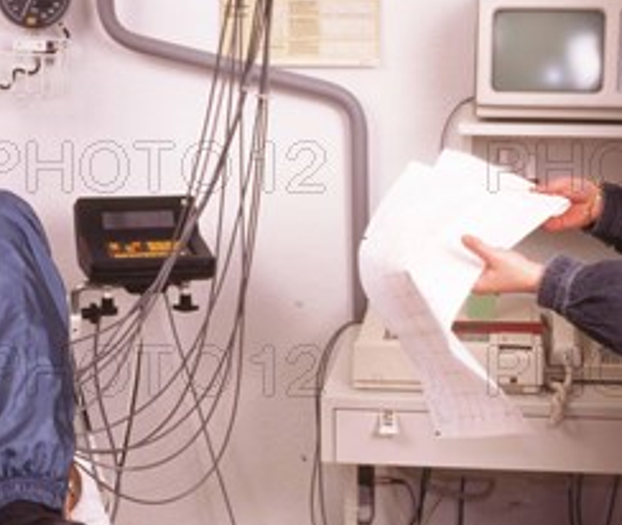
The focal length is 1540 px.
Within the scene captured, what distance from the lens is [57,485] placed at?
1449mm

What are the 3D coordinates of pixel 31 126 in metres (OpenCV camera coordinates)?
(-0.52, -0.25, 2.87)

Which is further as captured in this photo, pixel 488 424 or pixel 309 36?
pixel 309 36

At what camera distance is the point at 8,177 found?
290 cm

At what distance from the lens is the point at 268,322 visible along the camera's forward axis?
288 cm

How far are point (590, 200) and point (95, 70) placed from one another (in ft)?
3.66

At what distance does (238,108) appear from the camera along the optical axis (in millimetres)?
2711

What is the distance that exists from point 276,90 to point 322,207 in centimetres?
23

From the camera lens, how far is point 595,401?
240cm

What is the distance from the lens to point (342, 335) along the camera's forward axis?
2.78m

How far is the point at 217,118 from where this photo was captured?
2.83 meters

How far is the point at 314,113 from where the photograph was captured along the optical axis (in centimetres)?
280

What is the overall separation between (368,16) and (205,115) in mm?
345

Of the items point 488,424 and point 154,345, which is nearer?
point 488,424

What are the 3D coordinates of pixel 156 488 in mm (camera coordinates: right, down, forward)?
(-301, 440, 2970)

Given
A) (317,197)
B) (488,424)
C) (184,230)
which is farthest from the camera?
(317,197)

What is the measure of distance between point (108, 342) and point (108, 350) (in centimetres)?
4

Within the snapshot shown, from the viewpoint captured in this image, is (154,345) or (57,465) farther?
(154,345)

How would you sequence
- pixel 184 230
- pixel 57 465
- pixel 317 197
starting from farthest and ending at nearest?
pixel 317 197 > pixel 184 230 > pixel 57 465

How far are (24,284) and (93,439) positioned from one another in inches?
46.4

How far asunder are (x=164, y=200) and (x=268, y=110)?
39 centimetres

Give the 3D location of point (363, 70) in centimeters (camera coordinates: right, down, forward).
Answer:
(9, -34, 278)

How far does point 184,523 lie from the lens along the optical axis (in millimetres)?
2980
